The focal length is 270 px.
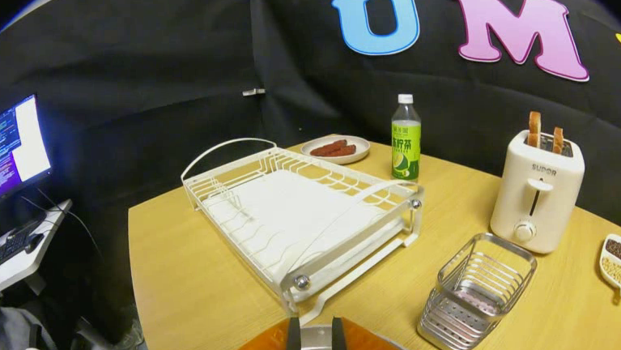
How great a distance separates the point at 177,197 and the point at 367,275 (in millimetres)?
503

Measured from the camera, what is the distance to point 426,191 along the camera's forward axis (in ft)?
1.63

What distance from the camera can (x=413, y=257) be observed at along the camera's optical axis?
318mm

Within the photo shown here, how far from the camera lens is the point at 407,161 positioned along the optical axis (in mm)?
502

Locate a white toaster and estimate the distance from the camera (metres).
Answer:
[537, 193], 0.246 metres

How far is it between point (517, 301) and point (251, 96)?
1.18m

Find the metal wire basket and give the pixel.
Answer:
(475, 292)

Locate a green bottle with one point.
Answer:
(406,138)

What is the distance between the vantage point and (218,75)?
39.68 inches

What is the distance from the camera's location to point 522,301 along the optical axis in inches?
7.89

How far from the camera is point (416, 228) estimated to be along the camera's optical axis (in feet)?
1.17

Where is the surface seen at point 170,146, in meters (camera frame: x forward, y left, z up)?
(0.976, 0.568, 0.155)

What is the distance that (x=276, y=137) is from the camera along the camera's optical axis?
1186 mm

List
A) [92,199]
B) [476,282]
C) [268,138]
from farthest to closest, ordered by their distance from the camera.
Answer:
[268,138], [92,199], [476,282]

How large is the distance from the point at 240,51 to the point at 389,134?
2.512ft

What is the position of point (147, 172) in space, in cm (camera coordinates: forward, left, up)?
(93.9, 66.1, 4.0)

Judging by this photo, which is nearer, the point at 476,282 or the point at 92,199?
the point at 476,282

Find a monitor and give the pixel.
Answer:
(2, 152)

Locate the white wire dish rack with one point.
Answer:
(299, 217)

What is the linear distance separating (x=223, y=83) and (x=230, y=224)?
85.2 cm

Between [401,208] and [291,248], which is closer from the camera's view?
[401,208]

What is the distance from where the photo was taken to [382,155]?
0.73m
